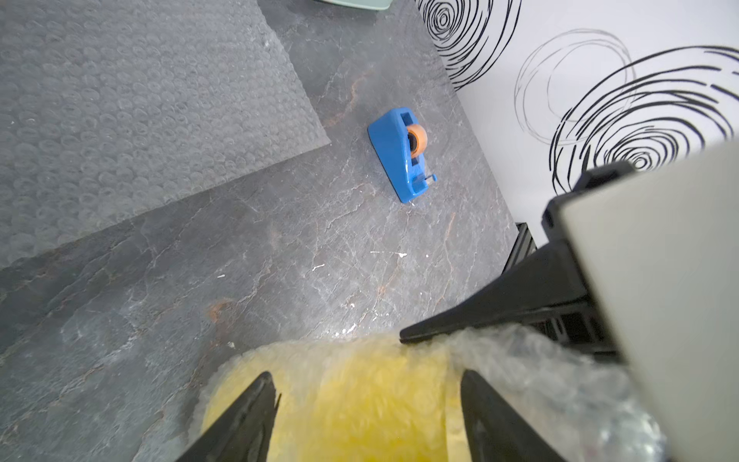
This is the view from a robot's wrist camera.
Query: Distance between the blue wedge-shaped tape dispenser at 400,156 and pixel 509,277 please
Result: 26.7 centimeters
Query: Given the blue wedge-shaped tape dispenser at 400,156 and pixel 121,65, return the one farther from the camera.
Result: the blue wedge-shaped tape dispenser at 400,156
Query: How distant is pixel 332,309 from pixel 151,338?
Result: 14.7 centimeters
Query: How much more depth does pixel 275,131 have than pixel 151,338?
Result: 9.5 centimeters
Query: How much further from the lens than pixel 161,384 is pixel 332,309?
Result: 9.5 centimeters
